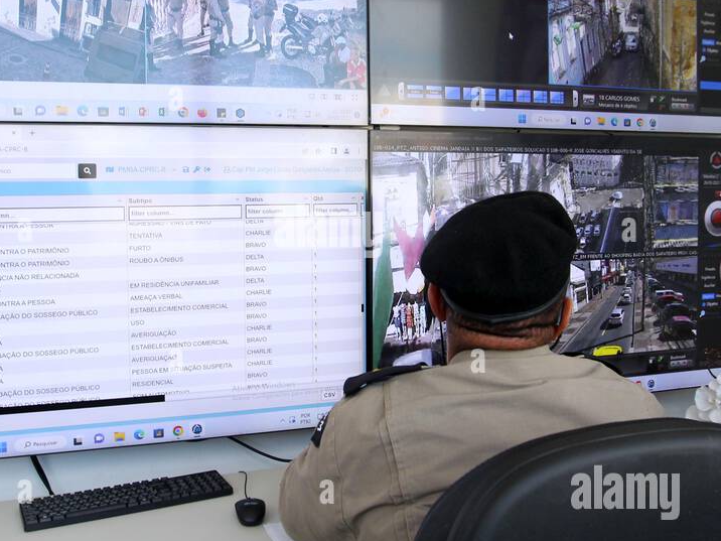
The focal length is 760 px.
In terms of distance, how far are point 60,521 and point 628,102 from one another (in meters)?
1.85

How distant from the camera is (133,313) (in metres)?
1.74

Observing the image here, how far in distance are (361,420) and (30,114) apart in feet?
3.55

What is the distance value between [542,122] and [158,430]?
4.28 ft

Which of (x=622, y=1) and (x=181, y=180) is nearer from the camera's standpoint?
(x=181, y=180)

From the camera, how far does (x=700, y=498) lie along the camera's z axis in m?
0.80

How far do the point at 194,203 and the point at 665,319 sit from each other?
4.63 ft

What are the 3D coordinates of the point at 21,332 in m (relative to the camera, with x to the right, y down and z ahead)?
(-0.76, 0.14, 1.66)

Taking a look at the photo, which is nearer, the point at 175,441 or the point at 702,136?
the point at 175,441

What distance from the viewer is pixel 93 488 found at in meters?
1.79

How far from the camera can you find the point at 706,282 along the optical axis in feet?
7.66

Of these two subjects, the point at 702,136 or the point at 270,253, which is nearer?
the point at 270,253

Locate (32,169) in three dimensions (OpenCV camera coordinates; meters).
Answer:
(-0.73, -0.22, 1.66)

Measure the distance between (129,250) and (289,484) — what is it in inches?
29.0

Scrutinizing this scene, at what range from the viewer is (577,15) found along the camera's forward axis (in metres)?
2.17

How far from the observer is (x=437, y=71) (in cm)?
202

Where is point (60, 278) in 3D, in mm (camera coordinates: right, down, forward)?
(-678, 19, 1687)

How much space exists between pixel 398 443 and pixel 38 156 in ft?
3.62

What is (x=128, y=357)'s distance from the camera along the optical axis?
5.72 ft

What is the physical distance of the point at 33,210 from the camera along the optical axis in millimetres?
1663

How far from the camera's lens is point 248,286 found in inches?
72.5
